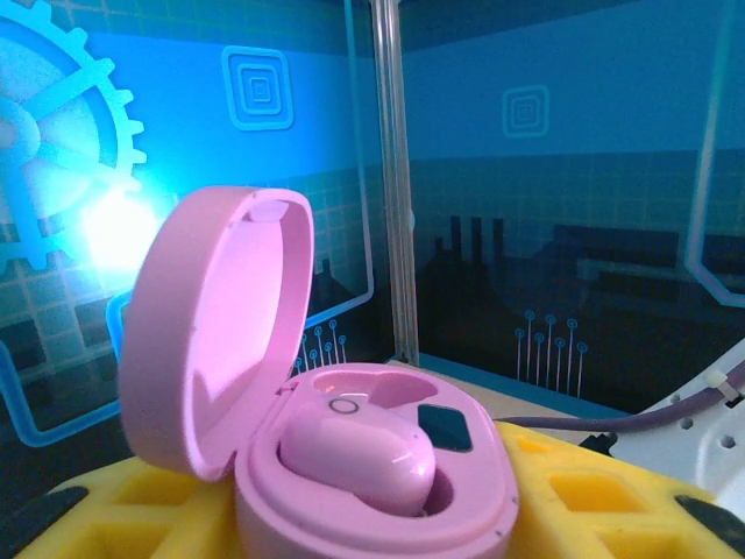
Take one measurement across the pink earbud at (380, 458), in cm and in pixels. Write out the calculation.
Physical span ≈ 2.3 cm
Edge pixels: (290, 419), (432, 481)
Span in pixels = √((432 − 290)² + (481 − 419)²) = 155 px
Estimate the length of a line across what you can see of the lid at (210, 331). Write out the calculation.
Physical span ≈ 4.1 cm
Edge pixels: (173, 469), (250, 189)
Span in pixels = √((250 − 173)² + (469 − 189)²) = 290 px
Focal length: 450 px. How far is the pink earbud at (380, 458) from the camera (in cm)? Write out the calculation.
Depth = focal length × physical span / span in pixels = 450 × 2.3 / 155 = 6.7 cm
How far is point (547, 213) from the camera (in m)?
0.733
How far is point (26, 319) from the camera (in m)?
0.494
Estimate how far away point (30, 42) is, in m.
0.470
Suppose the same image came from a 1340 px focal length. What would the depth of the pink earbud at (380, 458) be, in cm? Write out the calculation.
Depth = focal length × physical span / span in pixels = 1340 × 2.3 / 155 = 19.9 cm
